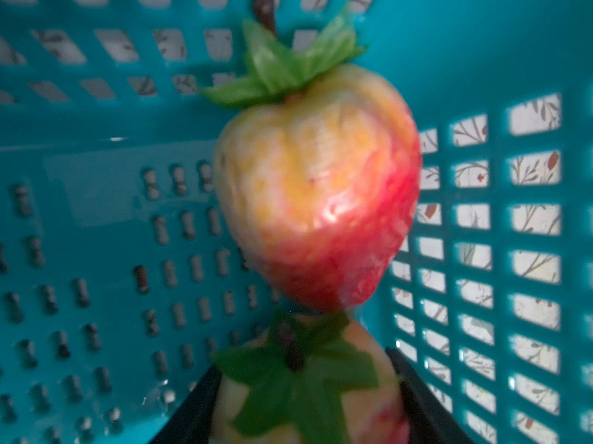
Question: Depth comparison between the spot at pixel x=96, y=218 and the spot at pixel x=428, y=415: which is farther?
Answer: the spot at pixel x=96, y=218

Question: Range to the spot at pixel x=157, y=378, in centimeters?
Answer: roughly 10 cm

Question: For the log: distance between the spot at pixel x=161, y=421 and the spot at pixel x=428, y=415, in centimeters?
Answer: roughly 10 cm

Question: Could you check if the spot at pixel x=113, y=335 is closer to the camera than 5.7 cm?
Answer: no

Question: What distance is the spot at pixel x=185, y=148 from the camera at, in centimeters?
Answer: roughly 9 cm

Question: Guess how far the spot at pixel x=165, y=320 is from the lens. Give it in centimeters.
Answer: roughly 10 cm

